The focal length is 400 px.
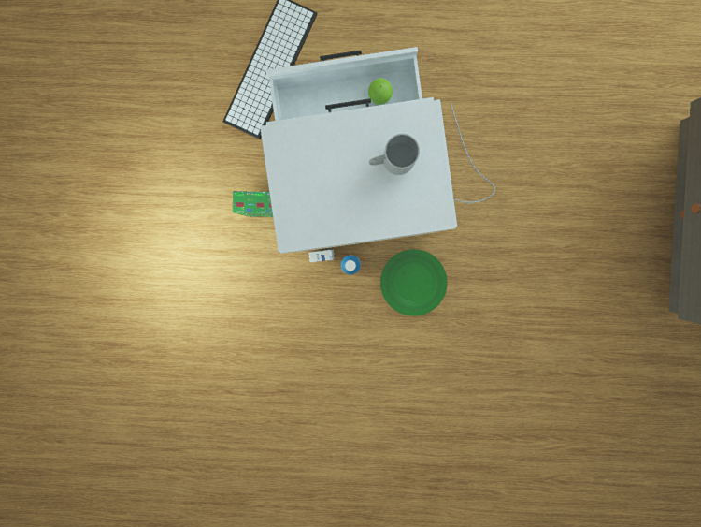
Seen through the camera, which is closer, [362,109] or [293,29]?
[362,109]

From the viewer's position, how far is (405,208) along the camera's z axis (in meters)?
0.944

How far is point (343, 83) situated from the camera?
1137 mm

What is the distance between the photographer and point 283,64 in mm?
1239

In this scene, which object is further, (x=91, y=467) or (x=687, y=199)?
(x=91, y=467)

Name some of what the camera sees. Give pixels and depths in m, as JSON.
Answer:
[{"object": "box", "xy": [252, 203], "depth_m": 1.122}, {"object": "plate", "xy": [413, 282], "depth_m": 1.265}, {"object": "mug", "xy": [398, 154], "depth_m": 0.935}, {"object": "bottle", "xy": [350, 264], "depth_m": 1.150}]

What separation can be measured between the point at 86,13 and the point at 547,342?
1810mm

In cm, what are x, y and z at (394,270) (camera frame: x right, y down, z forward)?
(14.2, 2.1, 126.1)

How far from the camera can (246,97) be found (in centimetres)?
124.4

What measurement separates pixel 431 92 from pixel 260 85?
1.774 feet

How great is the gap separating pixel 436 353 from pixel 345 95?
841 millimetres

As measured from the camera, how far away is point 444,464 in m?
1.290

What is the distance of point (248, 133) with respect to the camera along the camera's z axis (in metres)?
1.252

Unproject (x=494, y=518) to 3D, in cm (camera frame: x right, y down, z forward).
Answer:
(47.0, 82.6, 129.2)

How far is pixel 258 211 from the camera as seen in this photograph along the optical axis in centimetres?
112.2

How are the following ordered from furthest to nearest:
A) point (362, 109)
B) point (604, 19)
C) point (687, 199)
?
point (604, 19)
point (687, 199)
point (362, 109)

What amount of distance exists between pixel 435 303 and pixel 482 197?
372 millimetres

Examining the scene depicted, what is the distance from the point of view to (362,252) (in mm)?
1270
